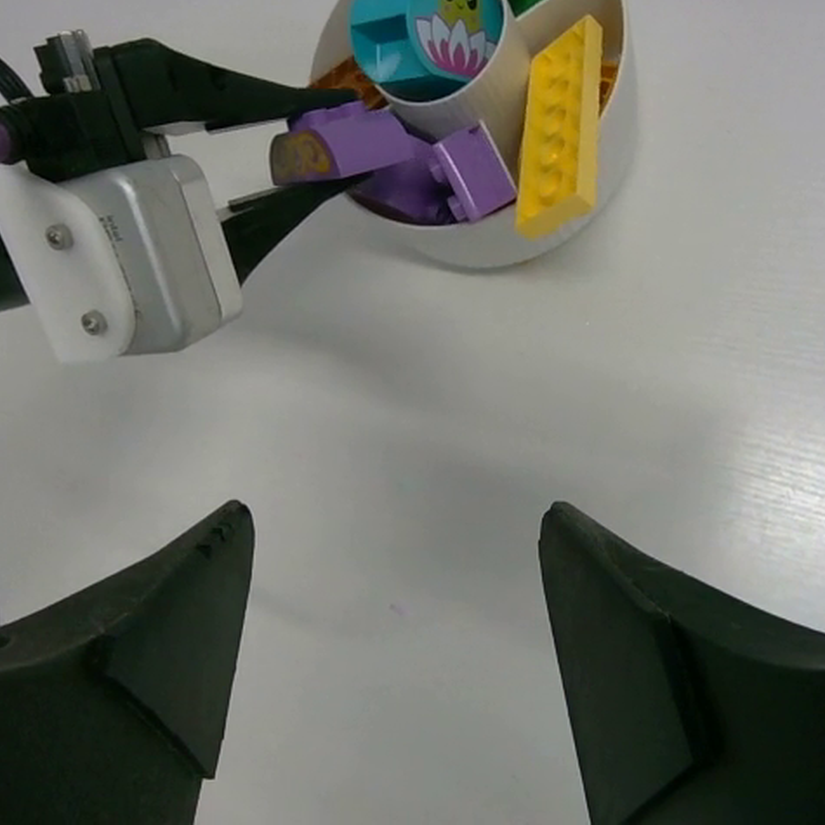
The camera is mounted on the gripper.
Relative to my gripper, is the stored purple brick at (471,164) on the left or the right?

Right

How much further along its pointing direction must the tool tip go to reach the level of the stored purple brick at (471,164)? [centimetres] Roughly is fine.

18 cm

